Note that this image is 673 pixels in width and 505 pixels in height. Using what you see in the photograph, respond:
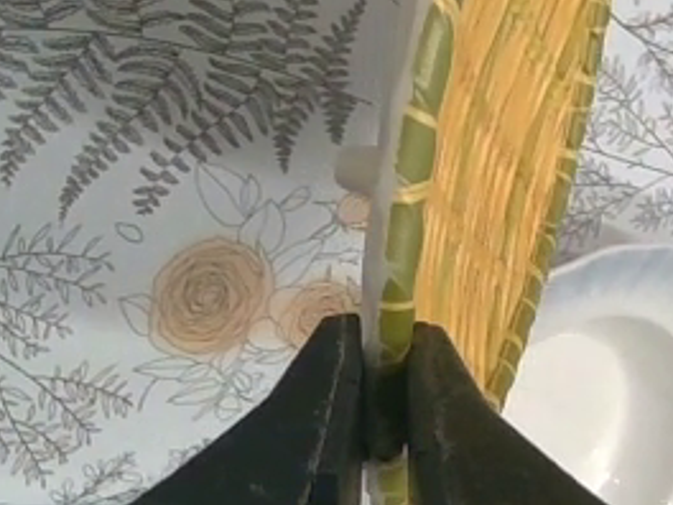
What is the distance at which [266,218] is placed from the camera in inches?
12.14

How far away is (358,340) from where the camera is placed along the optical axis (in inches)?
5.47

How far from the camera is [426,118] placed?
0.127 metres

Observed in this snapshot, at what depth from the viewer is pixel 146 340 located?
0.305 metres

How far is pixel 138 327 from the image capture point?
0.989 ft

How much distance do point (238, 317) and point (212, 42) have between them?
88mm

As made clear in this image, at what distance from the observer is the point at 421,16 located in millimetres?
120

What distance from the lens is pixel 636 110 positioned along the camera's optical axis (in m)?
0.369

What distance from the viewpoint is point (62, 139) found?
26.7cm

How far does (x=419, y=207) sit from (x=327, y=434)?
0.130 ft

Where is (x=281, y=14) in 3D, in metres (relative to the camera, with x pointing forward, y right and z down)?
(0.284, -0.015, -0.068)

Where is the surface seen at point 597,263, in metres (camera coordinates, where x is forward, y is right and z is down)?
(0.329, 0.087, 0.004)

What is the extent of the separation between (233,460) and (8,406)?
0.216m

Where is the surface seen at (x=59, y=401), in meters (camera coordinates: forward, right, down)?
(0.299, -0.081, 0.043)

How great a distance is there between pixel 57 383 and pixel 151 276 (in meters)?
0.041

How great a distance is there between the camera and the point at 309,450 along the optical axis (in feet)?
0.317

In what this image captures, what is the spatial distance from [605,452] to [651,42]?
0.590ft
